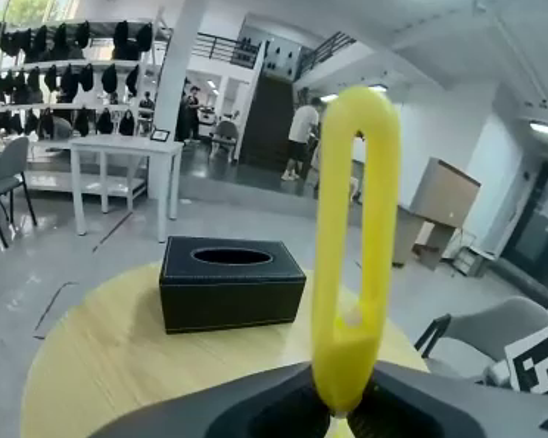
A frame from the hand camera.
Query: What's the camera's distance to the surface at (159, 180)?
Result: Roughly 2737 mm.
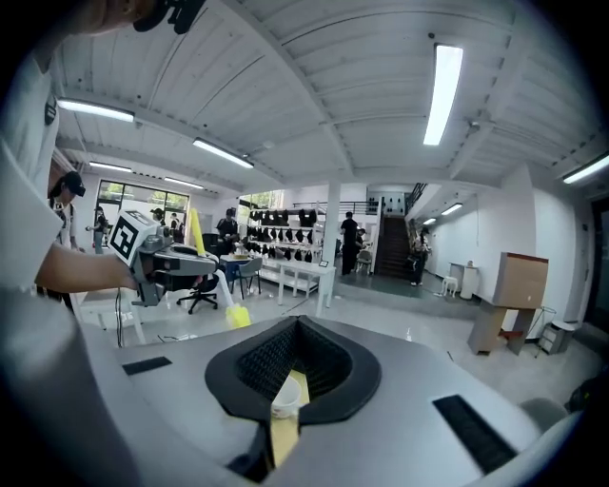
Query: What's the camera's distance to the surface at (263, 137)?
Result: Roughly 2136 mm.
